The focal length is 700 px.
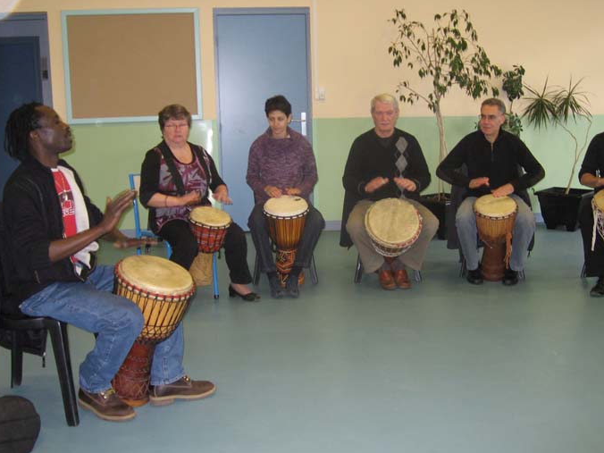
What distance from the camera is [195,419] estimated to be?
2.60m

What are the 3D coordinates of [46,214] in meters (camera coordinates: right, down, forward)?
(-0.91, -0.04, 2.51)

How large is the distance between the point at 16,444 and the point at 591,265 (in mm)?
3289

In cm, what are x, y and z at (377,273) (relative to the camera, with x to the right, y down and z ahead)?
(53, 33, 487)

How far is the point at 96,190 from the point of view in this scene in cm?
675

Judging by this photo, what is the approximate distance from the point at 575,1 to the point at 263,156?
13.7 feet

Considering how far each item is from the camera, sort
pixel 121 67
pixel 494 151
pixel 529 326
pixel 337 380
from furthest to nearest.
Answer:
1. pixel 121 67
2. pixel 494 151
3. pixel 529 326
4. pixel 337 380

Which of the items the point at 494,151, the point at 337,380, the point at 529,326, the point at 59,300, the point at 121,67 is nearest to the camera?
the point at 59,300

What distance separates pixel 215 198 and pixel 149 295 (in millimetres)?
1684

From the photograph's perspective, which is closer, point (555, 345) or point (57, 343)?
point (57, 343)

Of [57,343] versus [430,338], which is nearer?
[57,343]

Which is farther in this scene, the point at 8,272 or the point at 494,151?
the point at 494,151

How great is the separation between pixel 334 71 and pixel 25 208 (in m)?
4.71

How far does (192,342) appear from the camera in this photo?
349 cm

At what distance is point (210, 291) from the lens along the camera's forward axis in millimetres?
4533

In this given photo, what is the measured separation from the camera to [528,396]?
269 centimetres

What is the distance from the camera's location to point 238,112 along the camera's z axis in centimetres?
677

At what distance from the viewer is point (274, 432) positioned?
2.46 meters

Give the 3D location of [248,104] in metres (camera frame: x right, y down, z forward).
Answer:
(-0.51, -1.17, 6.77)

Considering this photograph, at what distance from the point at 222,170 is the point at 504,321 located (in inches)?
150

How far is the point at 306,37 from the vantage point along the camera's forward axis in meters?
6.71

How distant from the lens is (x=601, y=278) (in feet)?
13.7

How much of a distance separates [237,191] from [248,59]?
1277 millimetres
